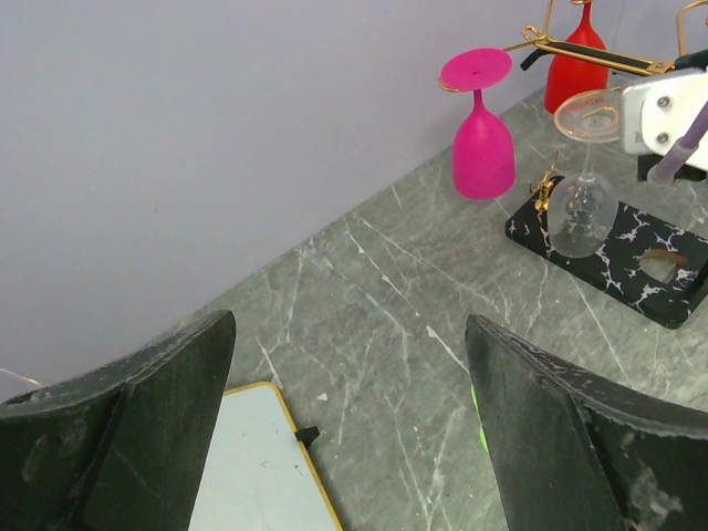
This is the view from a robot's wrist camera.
> Which direction, left or right, aligns the end effector with the white board seen at (x=260, y=465)?
left
> Would a 100 millimetres advance of the TCP along its approach vector fall short of the white board seen at (x=260, y=465)?
no
